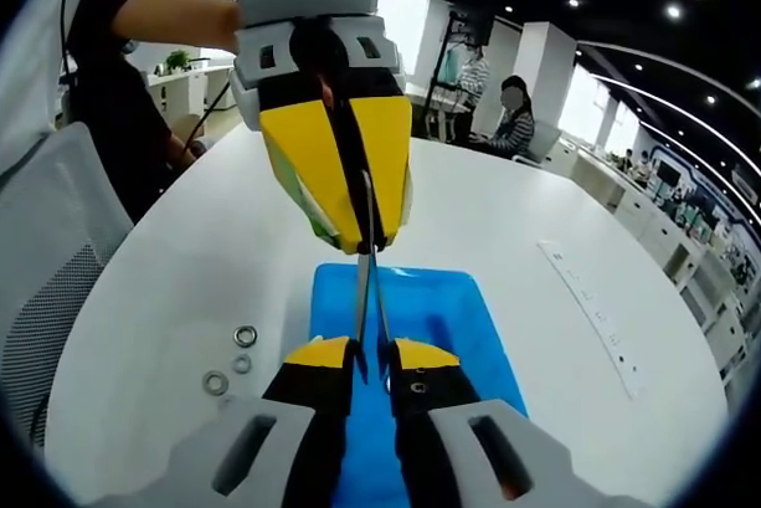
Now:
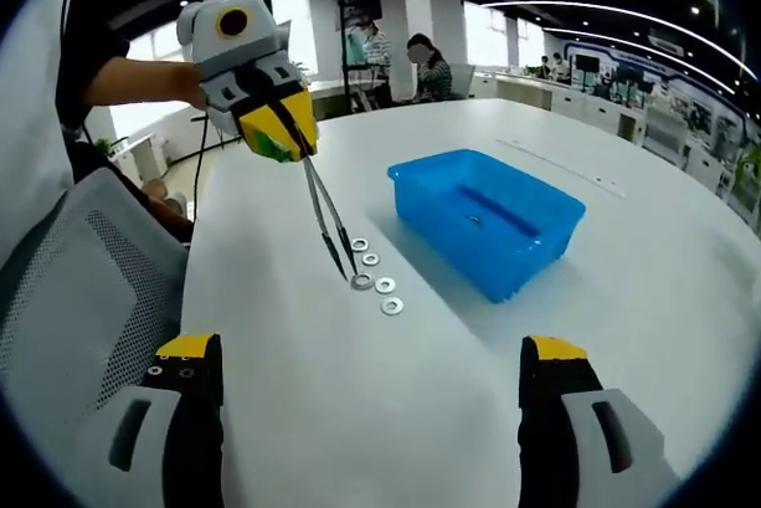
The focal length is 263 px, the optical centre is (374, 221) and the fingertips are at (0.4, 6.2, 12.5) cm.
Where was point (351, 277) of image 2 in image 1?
[209, 369]
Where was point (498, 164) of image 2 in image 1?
[482, 311]
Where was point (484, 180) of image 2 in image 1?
[461, 324]
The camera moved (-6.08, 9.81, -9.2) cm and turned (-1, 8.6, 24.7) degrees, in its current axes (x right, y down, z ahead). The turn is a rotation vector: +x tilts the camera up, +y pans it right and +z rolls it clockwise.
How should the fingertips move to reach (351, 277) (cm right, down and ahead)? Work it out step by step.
In image 1: (209, 369)
Lens distortion: too large to triangulate
Estimated depth ≈ 21.5 cm
Right of the camera = (x - centre x) · depth / focal length = (351 - 374) · 21.5 / 263 = -1.9 cm
Down from the camera = (y - centre y) · depth / focal length = (277 - 221) · 21.5 / 263 = 4.6 cm
From the fingertips = (right, down, depth) - fingertips = (-1.9, 4.6, 21.5) - (0.4, 6.2, 12.5) = (-2.3, -1.6, 9.0) cm
Between the fingers? no
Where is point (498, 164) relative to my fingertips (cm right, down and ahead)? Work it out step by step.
In image 1: (482, 311)
Lens distortion: too large to triangulate
Estimated depth ≈ 26.5 cm
Right of the camera ≈ 13.9 cm
Down from the camera ≈ -6.4 cm
From the fingertips = (right, down, depth) - fingertips = (13.9, -6.4, 26.5) - (0.4, 6.2, 12.5) = (13.5, -12.6, 14.0) cm
Between the fingers? no
